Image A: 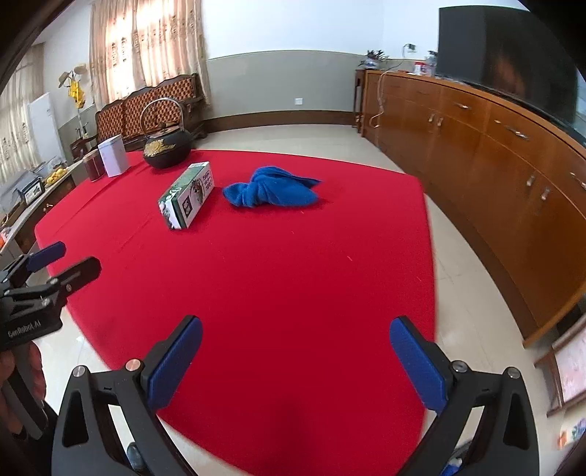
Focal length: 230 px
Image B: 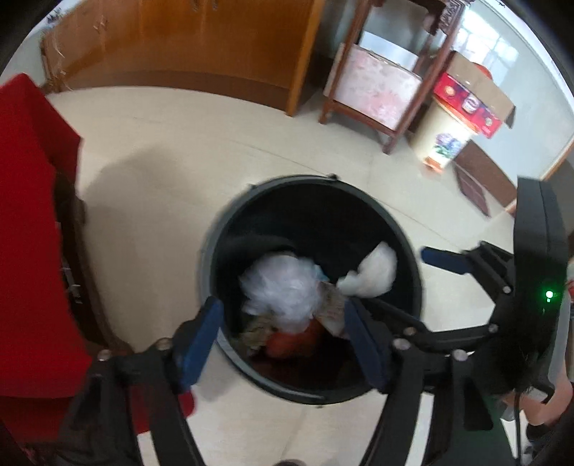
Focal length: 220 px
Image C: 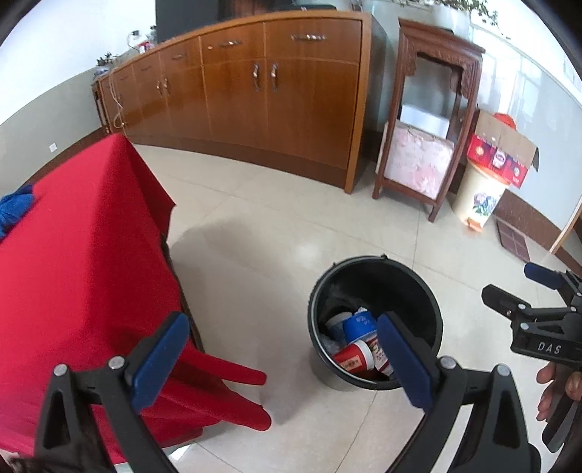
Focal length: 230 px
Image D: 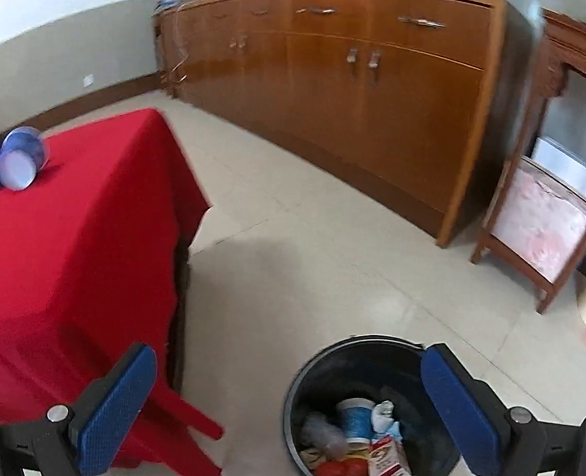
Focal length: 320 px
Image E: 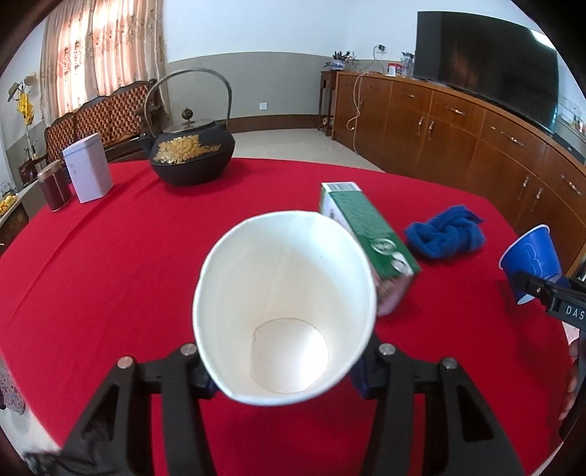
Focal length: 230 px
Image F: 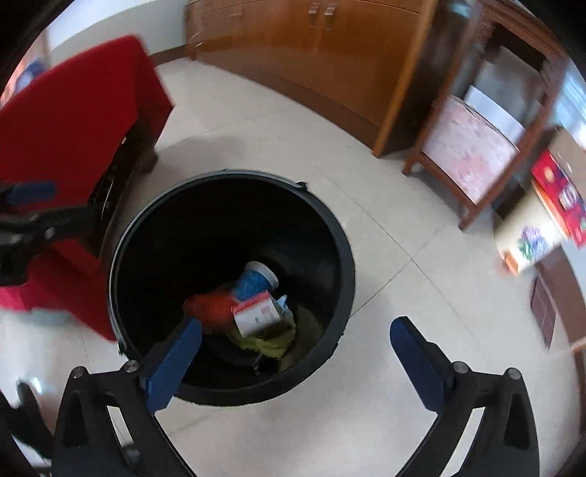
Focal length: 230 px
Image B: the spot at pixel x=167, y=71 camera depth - 67 cm
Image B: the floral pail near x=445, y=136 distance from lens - 63 cm
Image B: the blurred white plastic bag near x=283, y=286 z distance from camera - 32 cm
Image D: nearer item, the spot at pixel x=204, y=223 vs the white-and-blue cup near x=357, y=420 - the white-and-blue cup near x=357, y=420
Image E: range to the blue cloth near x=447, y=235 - 20 cm
